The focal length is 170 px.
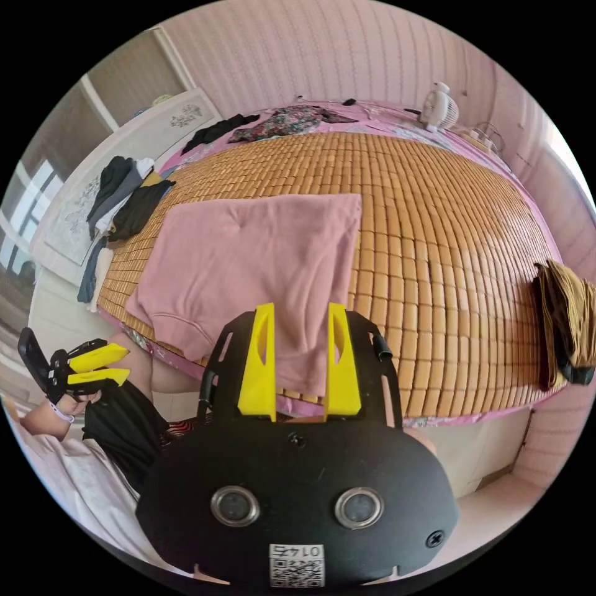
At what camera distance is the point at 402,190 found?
1.167ft

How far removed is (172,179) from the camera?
0.762 meters

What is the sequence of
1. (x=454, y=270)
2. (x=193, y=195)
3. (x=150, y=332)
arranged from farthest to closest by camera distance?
(x=193, y=195) > (x=150, y=332) > (x=454, y=270)

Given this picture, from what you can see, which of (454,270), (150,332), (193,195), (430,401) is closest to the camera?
(430,401)

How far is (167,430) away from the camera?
33.9cm

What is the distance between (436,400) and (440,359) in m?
0.067

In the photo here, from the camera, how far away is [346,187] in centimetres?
38.8

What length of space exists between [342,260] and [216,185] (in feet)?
1.957

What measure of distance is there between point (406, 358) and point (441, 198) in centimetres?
43.6

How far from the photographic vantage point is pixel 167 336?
1.056 ft

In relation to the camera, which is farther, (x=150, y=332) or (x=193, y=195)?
(x=193, y=195)

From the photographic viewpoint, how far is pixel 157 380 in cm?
48.5

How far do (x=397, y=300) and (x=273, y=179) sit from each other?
503 mm

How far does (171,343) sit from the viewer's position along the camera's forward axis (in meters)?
0.315

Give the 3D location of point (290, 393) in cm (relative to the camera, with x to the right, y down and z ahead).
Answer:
(-1.3, 14.4, 25.8)

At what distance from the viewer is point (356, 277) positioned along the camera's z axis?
295mm

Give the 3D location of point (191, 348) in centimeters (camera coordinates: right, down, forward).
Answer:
(-21.1, 8.7, 29.9)

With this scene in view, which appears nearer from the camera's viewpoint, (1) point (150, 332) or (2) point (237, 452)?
(2) point (237, 452)

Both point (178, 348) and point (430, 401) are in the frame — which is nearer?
point (430, 401)

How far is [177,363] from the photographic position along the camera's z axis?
306 mm

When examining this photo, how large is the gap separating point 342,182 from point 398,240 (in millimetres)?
241

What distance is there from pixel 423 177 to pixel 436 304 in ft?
1.399

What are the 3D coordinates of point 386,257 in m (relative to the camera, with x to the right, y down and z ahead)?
(0.165, -0.088, 0.298)
